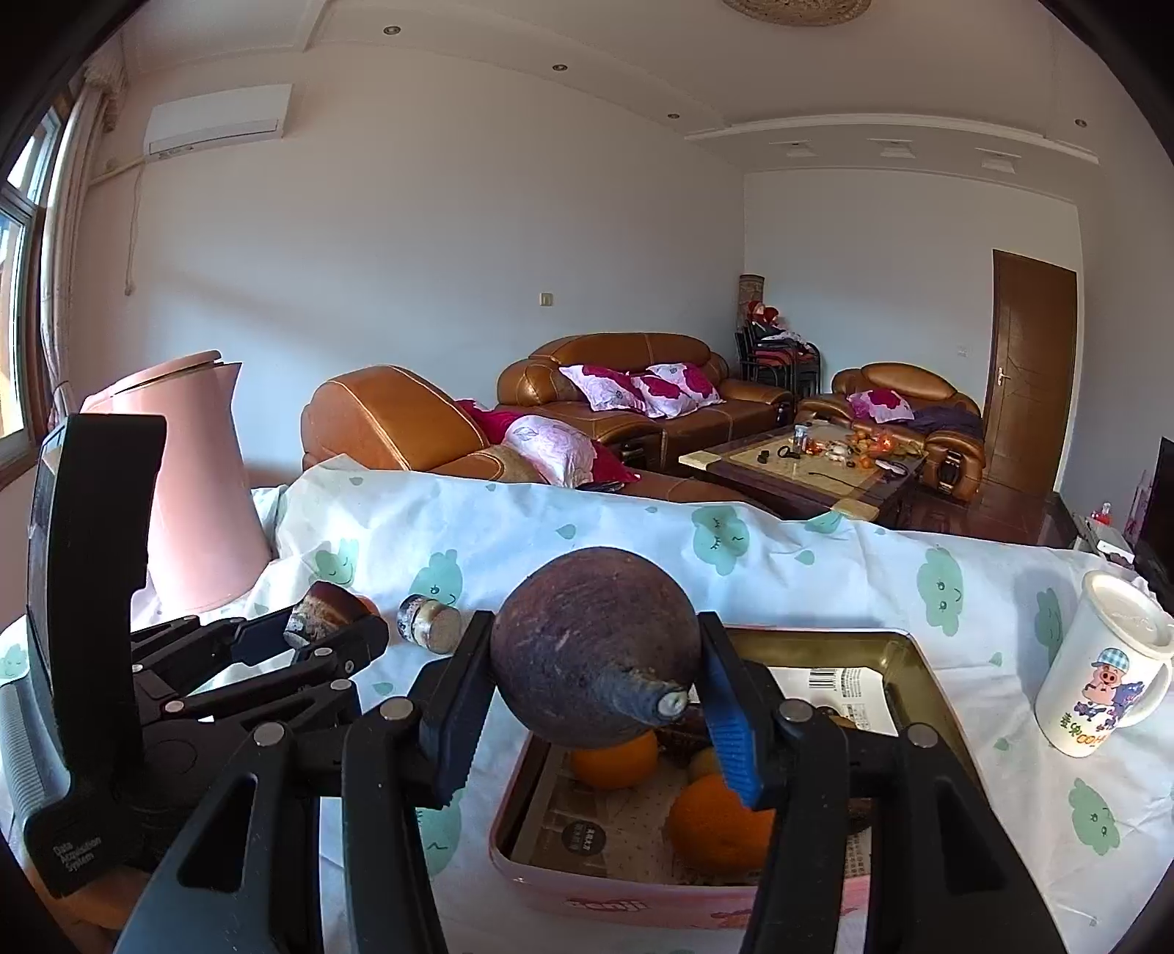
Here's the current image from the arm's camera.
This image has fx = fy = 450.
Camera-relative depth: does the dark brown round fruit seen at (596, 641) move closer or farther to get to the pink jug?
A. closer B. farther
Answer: B
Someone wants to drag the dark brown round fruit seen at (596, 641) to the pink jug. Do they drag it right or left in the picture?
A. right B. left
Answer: B
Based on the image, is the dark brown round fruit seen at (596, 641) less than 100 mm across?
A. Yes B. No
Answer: A
